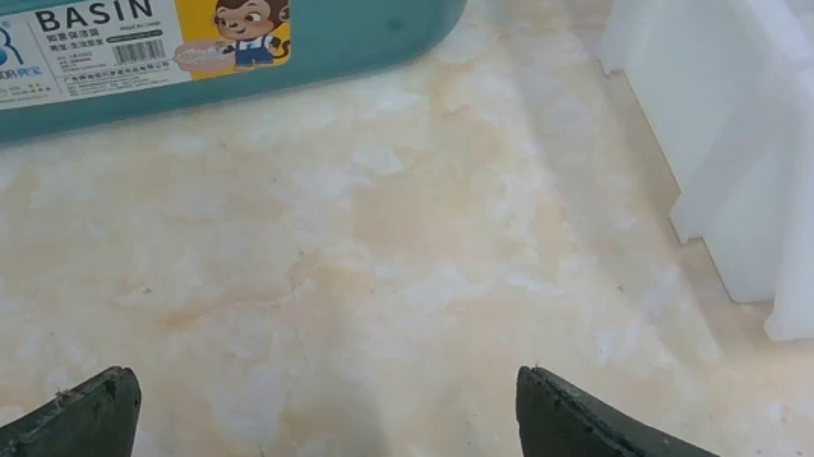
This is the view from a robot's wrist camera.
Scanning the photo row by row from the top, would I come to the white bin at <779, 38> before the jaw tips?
yes
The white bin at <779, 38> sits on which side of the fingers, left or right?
right
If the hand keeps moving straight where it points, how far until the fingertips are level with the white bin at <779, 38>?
9 centimeters
